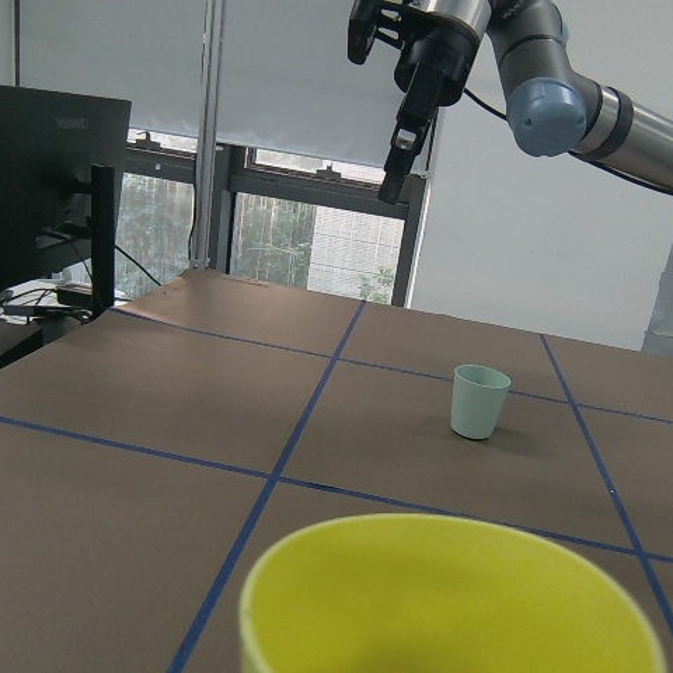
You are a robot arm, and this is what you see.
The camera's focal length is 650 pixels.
1. To slide the yellow cup at (x=377, y=592) horizontally in the image until it touches the green cup at (x=480, y=386), which way does the yellow cup at (x=377, y=592) move, right or left?
right
2. Sweeping your eyes right to left across the picture, which one do you see second, the yellow cup at (x=377, y=592) or the green cup at (x=480, y=386)?
the yellow cup
3. Of the statements the green cup at (x=480, y=386) is nearer or the yellow cup at (x=377, y=592) is nearer, regarding closeness to the lens, which one is an error?
the green cup is nearer
